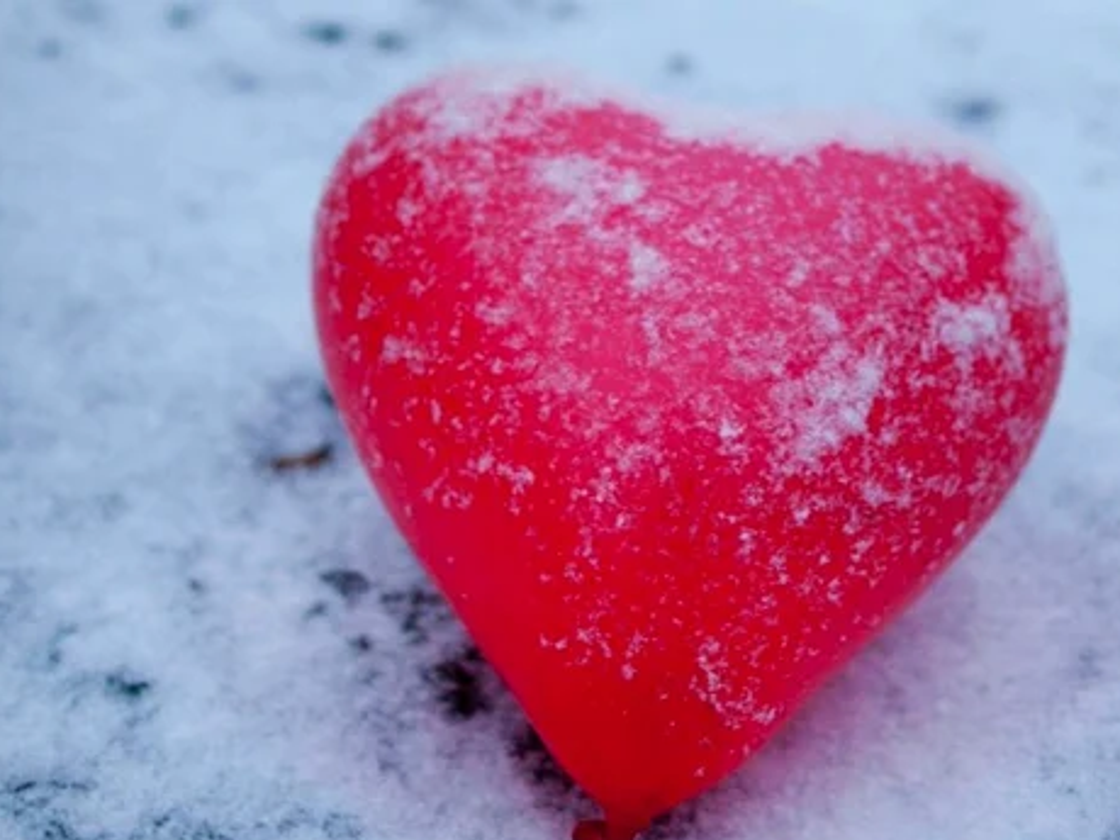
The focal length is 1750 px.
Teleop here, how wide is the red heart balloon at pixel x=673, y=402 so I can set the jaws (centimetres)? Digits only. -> 23.5
